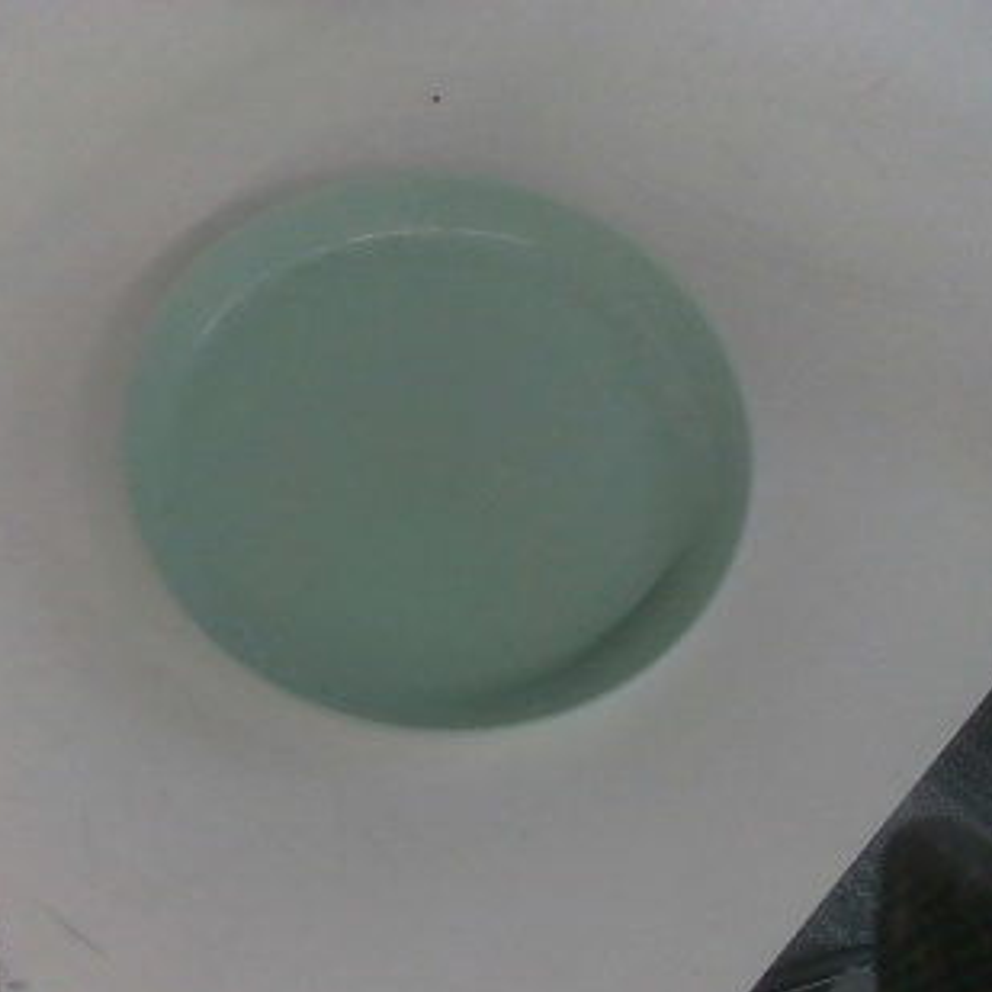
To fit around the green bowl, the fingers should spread 0.184 m.
